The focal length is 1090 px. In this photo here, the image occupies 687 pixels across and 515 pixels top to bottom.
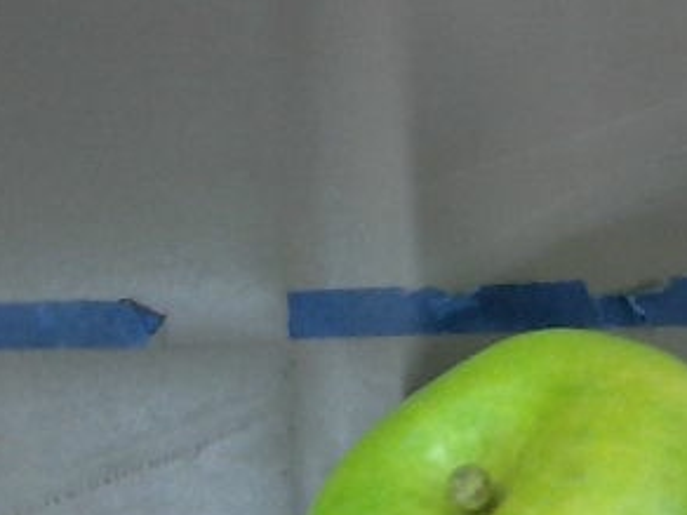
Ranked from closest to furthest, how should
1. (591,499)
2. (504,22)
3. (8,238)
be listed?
(591,499)
(504,22)
(8,238)

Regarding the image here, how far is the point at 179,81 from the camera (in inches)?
8.37

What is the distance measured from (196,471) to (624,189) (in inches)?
4.11

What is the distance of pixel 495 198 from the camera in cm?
20.8

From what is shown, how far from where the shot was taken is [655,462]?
15.9 centimetres

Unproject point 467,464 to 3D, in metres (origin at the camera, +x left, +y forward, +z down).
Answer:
(-0.019, 0.170, 0.032)

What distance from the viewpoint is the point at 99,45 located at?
8.41 inches

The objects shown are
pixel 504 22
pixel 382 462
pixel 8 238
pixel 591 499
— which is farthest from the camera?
pixel 8 238

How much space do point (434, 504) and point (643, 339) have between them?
0.064m

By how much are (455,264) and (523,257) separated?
13mm

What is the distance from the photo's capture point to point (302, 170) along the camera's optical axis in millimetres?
213

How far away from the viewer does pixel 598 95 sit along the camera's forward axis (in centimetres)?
20.0

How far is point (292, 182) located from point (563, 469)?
0.267ft

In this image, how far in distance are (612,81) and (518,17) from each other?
0.070 feet

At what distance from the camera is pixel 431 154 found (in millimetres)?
208

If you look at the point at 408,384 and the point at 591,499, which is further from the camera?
the point at 408,384

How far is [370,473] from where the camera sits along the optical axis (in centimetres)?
17.8

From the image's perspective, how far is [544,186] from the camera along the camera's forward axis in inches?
8.10

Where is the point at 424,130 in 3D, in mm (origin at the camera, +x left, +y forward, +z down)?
(-16, 207, -24)

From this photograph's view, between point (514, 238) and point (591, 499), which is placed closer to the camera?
point (591, 499)

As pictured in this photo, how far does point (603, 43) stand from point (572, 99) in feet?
0.039

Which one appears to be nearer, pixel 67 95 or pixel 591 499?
pixel 591 499

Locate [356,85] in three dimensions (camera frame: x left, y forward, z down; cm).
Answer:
(-0.2, 20.7, -3.3)
